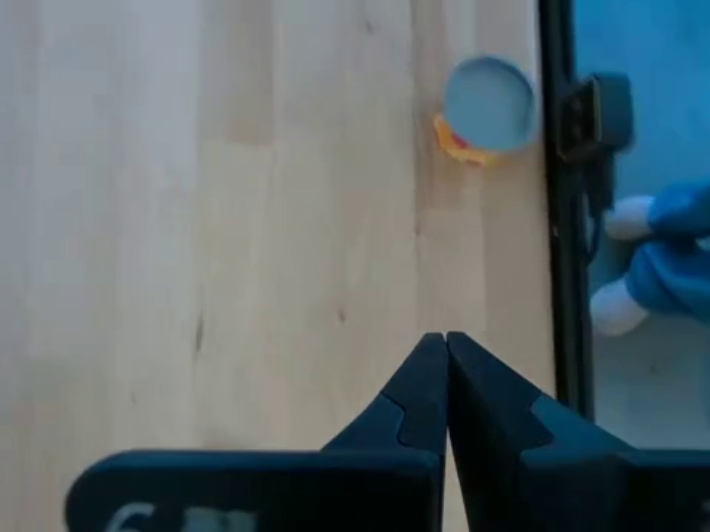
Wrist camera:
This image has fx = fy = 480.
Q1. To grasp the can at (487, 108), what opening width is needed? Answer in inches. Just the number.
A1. 2.5

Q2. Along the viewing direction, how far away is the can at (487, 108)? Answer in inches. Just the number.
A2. 12.2

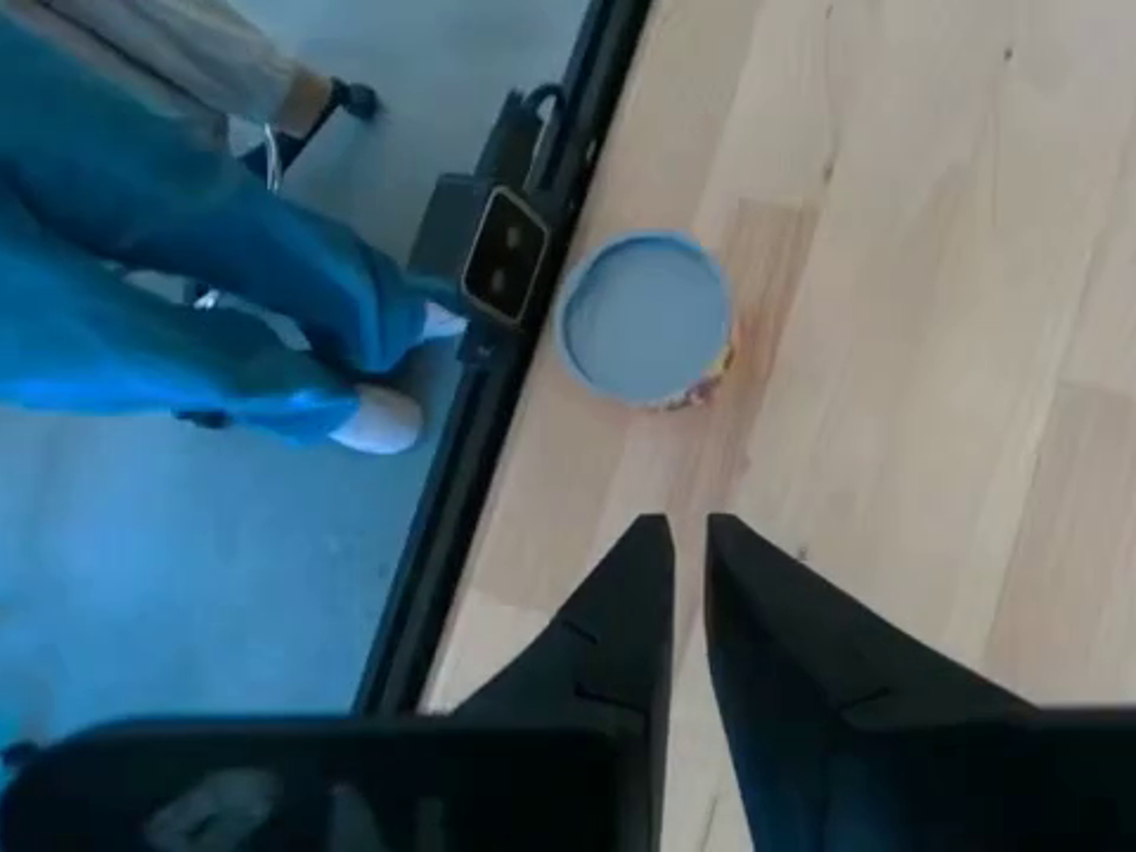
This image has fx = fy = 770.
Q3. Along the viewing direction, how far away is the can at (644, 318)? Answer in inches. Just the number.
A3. 10.9

